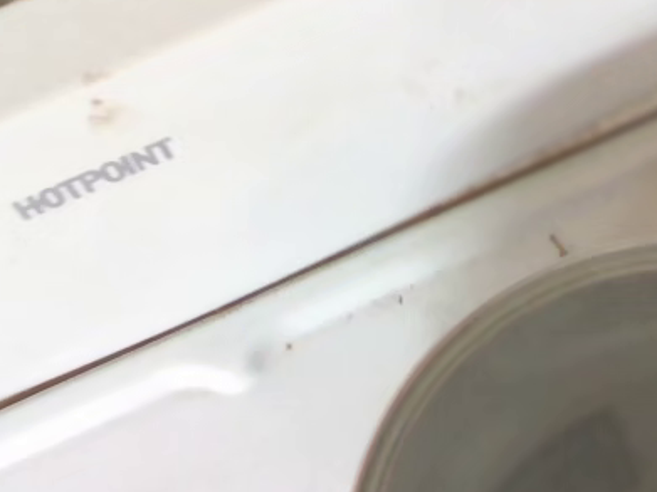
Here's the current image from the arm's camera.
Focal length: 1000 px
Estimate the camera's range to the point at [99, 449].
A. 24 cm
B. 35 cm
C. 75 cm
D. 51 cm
B
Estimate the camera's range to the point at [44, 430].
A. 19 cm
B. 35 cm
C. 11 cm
B
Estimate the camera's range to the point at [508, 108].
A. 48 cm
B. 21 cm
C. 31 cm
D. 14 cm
C
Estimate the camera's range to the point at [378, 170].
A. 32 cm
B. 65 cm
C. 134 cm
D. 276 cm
A
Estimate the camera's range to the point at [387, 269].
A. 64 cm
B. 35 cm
B
